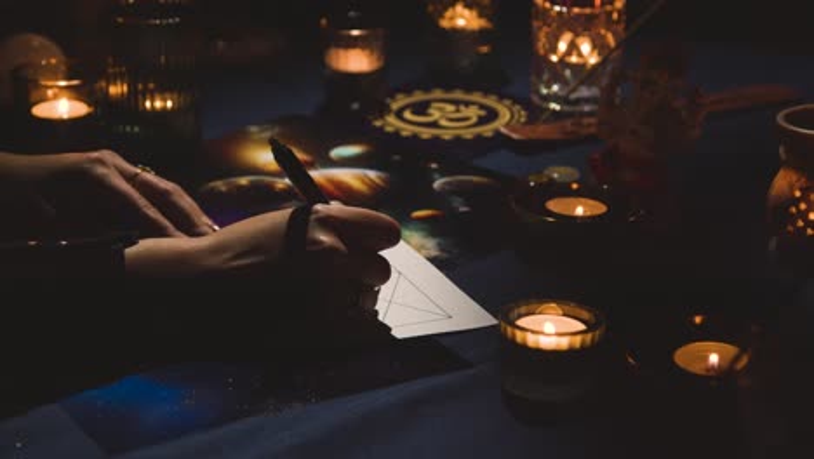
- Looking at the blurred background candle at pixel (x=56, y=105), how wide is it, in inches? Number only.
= 3.0
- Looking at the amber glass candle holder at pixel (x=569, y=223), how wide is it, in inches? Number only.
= 3.7
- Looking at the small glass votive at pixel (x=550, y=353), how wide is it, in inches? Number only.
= 2.7
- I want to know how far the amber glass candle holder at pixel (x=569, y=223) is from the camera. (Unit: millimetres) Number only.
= 1179
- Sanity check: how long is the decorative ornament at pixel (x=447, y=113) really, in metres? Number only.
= 0.148
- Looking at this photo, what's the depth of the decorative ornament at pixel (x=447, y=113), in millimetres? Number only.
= 1577
